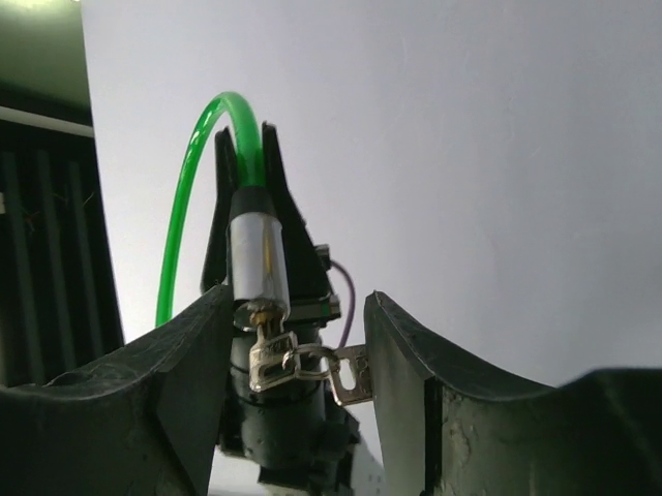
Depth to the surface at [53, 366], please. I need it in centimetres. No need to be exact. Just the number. 178
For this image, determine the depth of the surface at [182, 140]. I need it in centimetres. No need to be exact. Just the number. 80
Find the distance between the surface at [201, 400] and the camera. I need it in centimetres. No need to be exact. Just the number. 10
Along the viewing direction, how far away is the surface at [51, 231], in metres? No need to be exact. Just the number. 1.82
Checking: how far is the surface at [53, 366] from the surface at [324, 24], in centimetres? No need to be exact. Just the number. 178
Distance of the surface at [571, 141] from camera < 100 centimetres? Yes
